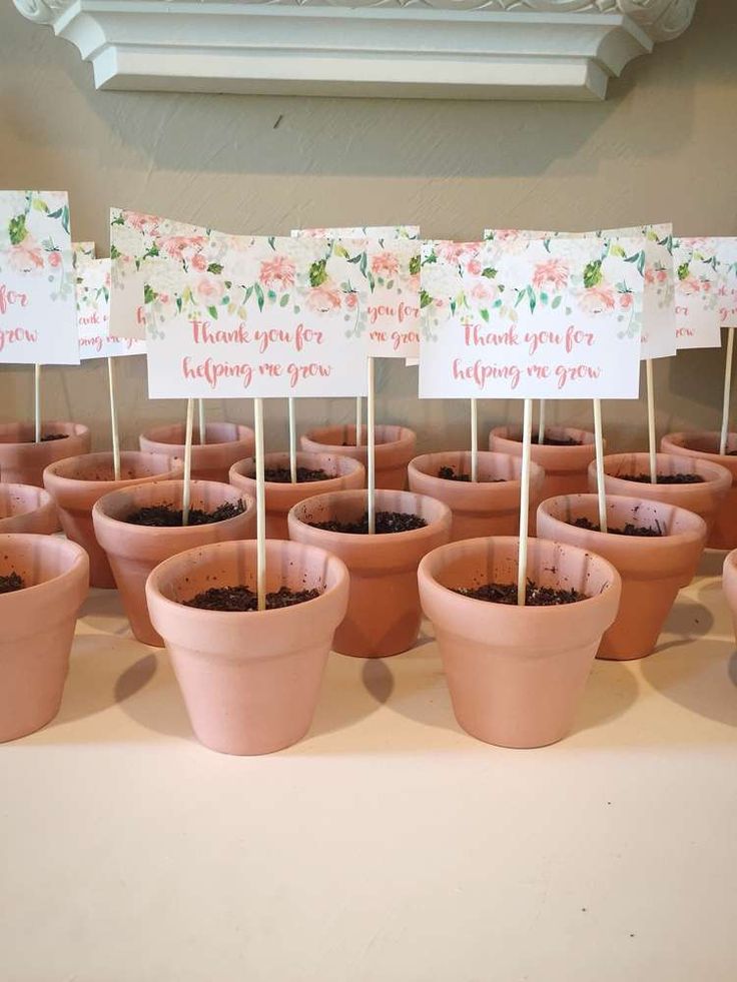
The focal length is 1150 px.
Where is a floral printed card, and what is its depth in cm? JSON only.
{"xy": [259, 319], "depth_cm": 45.9}
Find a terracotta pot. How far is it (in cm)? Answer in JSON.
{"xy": [250, 647], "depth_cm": 42.9}
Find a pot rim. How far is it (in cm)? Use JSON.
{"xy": [249, 615], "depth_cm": 42.7}
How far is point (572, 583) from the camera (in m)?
0.49
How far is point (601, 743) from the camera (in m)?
0.46
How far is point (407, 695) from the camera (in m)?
0.49
